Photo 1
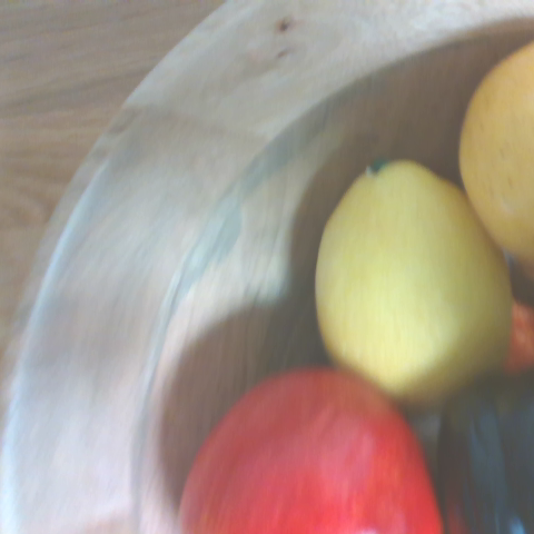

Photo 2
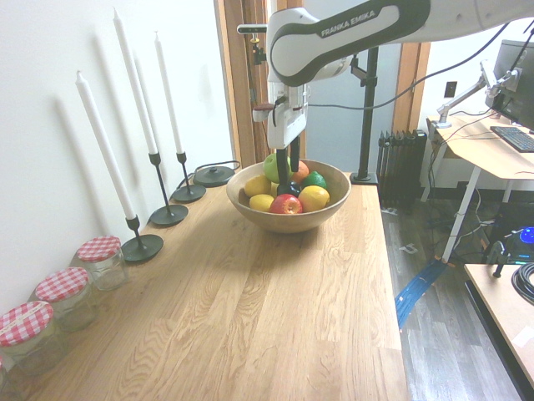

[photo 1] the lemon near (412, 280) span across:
63 mm
